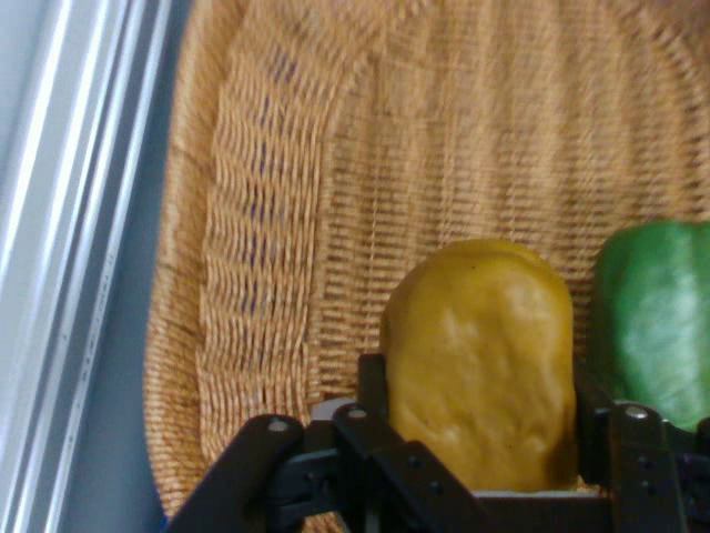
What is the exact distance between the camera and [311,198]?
1.032 ft

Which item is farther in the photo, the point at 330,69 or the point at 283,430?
the point at 330,69

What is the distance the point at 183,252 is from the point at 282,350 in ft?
0.22

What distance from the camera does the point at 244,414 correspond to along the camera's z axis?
0.925ft

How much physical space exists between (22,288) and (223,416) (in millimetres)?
177

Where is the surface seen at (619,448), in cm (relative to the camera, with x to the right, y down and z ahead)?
(4.6, 3.2, 11.7)

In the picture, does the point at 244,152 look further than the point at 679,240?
Yes

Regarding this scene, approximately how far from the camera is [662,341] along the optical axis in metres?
0.22

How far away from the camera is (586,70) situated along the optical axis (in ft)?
1.02

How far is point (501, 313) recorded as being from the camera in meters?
0.15

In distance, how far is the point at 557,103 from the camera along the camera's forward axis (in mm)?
311

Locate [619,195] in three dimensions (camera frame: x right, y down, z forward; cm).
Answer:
(11.6, -3.1, 29.7)

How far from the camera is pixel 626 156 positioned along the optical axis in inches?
11.81

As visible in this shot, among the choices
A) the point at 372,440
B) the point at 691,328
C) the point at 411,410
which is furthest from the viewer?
the point at 691,328

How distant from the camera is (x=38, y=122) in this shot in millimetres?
386

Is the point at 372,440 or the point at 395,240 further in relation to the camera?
the point at 395,240

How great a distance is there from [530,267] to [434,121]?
17.7 cm

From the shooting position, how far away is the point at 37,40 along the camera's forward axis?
1.304ft

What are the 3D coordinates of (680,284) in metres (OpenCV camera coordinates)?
(0.108, 0.006, 0.225)

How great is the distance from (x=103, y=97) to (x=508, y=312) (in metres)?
0.32

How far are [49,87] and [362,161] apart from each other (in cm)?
19.8

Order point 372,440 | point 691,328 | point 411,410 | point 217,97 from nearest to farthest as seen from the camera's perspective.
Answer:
point 372,440
point 411,410
point 691,328
point 217,97

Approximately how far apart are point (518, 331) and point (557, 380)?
13 millimetres
